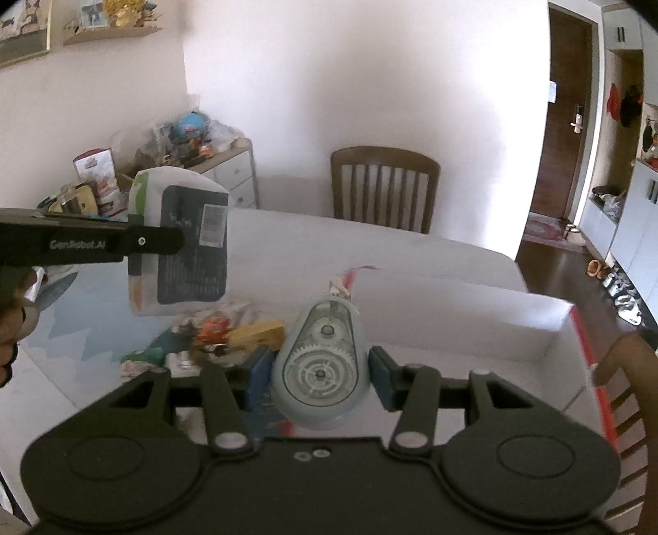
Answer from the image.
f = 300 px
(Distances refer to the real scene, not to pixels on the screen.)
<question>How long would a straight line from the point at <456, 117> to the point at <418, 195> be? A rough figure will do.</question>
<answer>~361 mm.</answer>
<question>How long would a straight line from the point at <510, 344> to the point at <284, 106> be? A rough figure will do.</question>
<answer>~1223 mm.</answer>
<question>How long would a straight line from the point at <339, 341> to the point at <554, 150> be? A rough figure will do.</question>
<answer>~2928 mm.</answer>
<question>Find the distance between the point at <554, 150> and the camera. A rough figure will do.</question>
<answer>~1897 mm.</answer>
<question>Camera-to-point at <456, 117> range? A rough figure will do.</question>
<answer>~958 mm.</answer>
